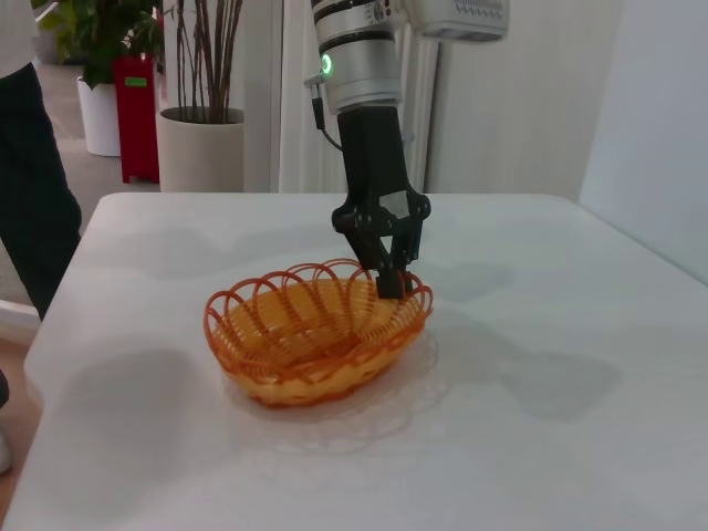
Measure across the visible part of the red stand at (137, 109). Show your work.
Real size ≈ 56.9 cm
Edge pixels: (133, 58), (143, 178)
Size in the image = sqrt((143 - 133)^2 + (178 - 58)^2) = 120 px
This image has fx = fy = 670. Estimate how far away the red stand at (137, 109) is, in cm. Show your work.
Distance = focal length * real size / size in the image = 670 * 56.9 / 120 = 317.7 cm
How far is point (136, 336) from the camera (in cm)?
49.3
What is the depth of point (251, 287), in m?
0.581
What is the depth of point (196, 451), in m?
0.377
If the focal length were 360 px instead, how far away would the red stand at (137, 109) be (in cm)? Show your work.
Distance = focal length * real size / size in the image = 360 * 56.9 / 120 = 170.7 cm
